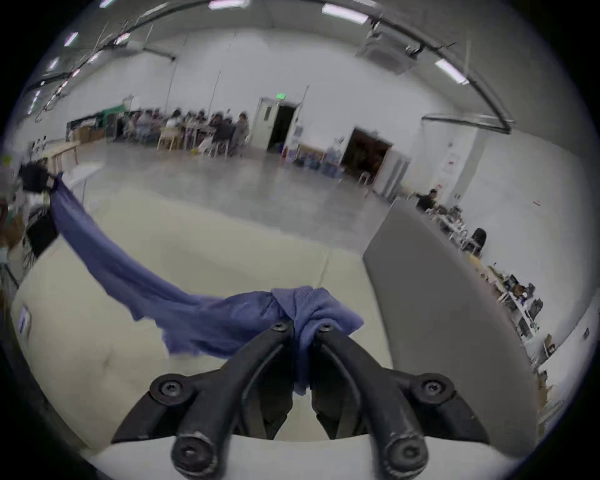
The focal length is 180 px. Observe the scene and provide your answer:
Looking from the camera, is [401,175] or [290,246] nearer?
[290,246]

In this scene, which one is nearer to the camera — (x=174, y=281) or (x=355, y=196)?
(x=174, y=281)

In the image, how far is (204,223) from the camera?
38.28 inches

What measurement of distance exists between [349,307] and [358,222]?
2665 mm

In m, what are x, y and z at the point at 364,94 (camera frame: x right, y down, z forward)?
(2.281, -5.112, 4.608)

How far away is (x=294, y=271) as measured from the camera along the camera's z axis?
2.915ft

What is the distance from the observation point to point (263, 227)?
1.128 metres

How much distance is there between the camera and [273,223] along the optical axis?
2231 millimetres

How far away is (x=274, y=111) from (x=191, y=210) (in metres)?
6.061

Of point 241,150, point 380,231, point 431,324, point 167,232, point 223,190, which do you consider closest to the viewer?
point 431,324

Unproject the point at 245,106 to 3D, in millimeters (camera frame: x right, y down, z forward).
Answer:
(-1963, -4798, 5031)

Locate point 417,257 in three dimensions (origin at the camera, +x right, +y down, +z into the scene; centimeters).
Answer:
(51.5, 7.6, 67.0)

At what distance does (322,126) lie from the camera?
5389 mm

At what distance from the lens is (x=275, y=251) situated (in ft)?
3.189

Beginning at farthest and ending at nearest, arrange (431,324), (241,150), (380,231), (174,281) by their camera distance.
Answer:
(241,150) > (380,231) > (174,281) > (431,324)

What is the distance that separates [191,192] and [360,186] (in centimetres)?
561.2

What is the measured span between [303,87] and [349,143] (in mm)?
2713

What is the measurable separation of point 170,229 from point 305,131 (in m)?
6.080

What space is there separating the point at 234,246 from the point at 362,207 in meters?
3.852

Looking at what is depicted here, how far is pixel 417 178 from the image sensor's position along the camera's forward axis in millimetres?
6017

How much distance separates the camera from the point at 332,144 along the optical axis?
5.714 meters

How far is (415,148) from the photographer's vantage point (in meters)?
5.426
